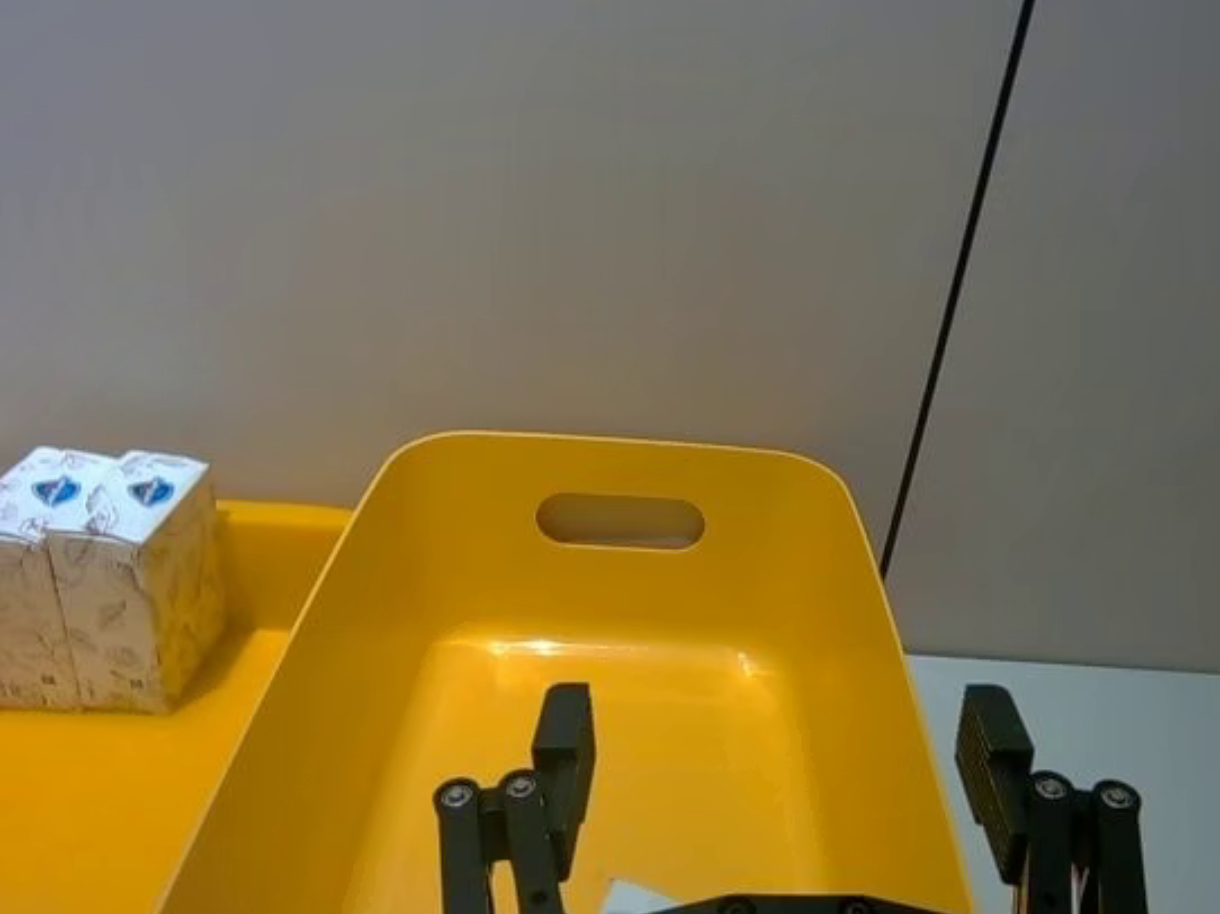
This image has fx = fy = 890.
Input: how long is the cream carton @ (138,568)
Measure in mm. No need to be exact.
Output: Around 111 millimeters long.
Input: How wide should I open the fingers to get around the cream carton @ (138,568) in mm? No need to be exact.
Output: It's about 66 millimeters across.
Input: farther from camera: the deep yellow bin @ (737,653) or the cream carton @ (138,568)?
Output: The deep yellow bin sits farther back.
